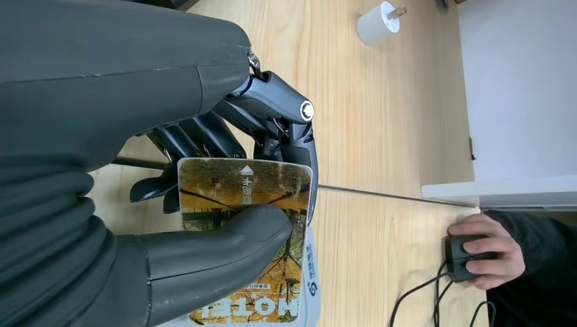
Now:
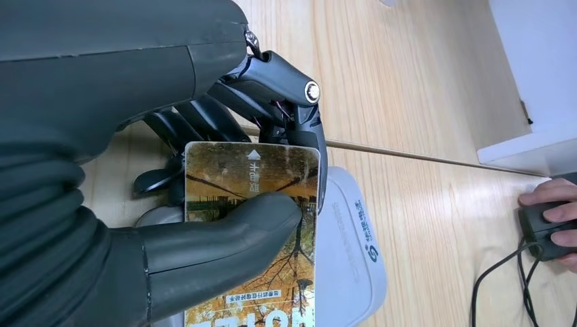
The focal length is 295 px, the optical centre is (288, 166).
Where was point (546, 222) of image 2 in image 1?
[464, 252]
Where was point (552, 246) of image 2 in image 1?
[465, 271]
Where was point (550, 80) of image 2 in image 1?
[494, 124]
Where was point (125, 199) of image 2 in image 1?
hidden
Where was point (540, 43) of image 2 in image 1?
[493, 90]
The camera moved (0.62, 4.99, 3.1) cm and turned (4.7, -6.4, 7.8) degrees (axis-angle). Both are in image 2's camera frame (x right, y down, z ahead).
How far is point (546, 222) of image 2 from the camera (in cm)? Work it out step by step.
In image 1: (464, 252)
Lens distortion: small
Corrected for the turn = (464, 252) rotated by (-4.7, 6.4, -7.8) degrees = (531, 257)
Disparity in y = 257 - 222 = 35 px
Pixels from centre = 257 - 166 = 91 px
Depth = (focal length * move down - pixels from centre * move ahead) / disparity = (295 * 4.99 - 91 * 3.1) / 35 = (1472.05 - 282.1) / 35 = 1189.95 / 35 = 34.0 cm
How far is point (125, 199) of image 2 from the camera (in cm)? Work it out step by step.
In image 1: hidden, so can't triangulate
Depth by eye ~ 14.1 cm
